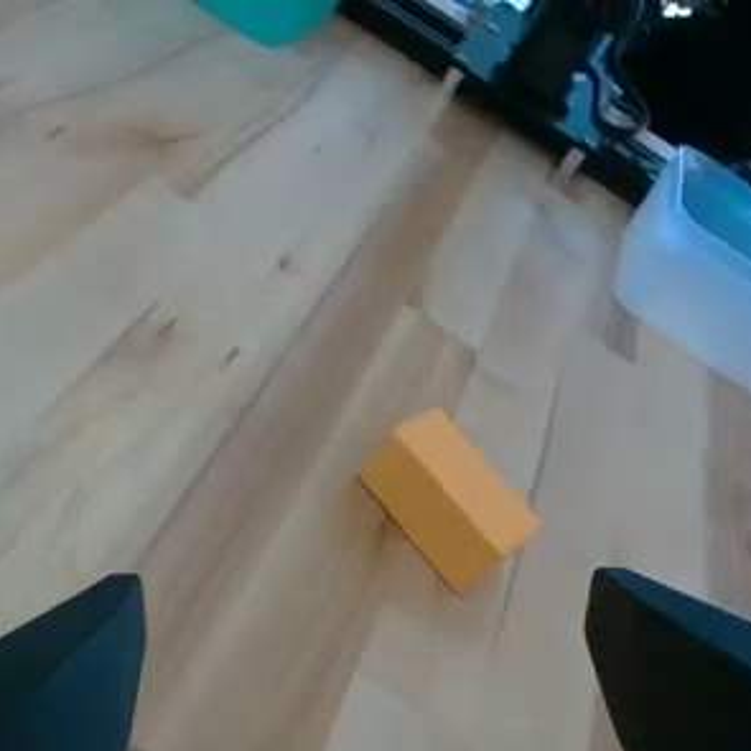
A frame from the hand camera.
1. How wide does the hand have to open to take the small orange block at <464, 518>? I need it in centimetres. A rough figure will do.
4cm
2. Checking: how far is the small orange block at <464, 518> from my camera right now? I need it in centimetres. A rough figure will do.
Approximately 29cm.
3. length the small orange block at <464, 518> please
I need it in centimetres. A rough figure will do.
Around 6cm long.
